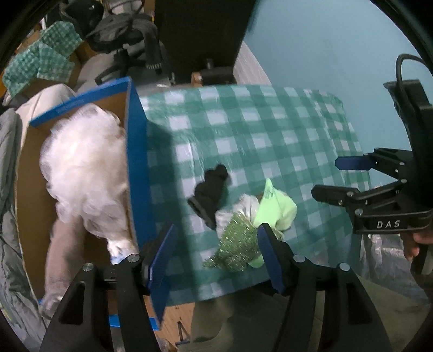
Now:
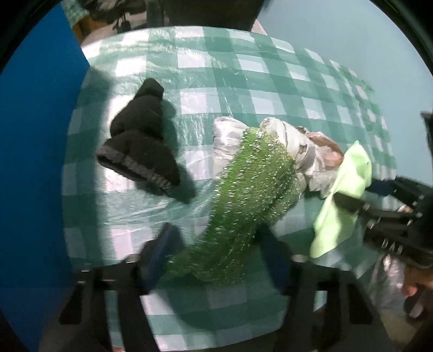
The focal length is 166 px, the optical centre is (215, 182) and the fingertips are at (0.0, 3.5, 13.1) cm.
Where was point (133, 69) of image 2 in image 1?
[182, 125]
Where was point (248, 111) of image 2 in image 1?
[252, 148]
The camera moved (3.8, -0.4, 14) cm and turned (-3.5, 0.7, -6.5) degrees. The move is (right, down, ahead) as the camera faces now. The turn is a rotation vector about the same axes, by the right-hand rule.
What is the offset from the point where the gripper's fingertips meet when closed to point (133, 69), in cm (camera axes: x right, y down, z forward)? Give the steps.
In image 1: (182, 125)
Lens distortion: too large to triangulate
Depth: about 12.8 cm
Right of the camera: about -8.6 cm
Down from the camera: about -11.7 cm
Offset = (right, down, depth) - fingertips = (-8.6, -11.7, 12.8) - (0.0, 3.5, 13.1) = (-8.6, -15.2, -0.3) cm
Between the fingers? no
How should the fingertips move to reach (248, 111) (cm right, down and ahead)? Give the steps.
In image 1: (252, 148)
Lens distortion: too large to triangulate
Depth: about 14.4 cm
Right of the camera: about 3.1 cm
Down from the camera: about -6.7 cm
Offset = (right, down, depth) - fingertips = (3.1, -6.7, 14.4) - (0.0, 3.5, 13.1) = (3.1, -10.2, 1.3) cm
Between the fingers? no
